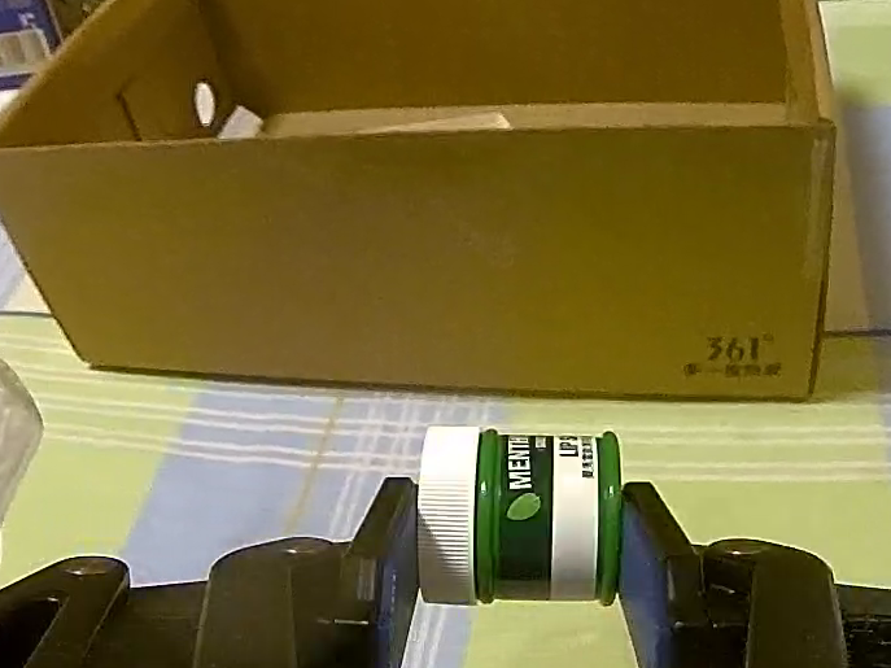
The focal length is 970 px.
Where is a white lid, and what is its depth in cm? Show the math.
Pixel: (451, 449)
Opposite edges: (443, 604), (451, 426)
Apparent size = √((451 − 443)² + (604 − 426)²) = 178 px
Real size ≈ 2.6 cm
Depth = focal length × real size ÷ apparent size = 970 × 2.6 ÷ 178 = 14.2 cm
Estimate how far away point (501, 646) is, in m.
0.307
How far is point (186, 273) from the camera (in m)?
0.371
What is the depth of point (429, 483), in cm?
13.4
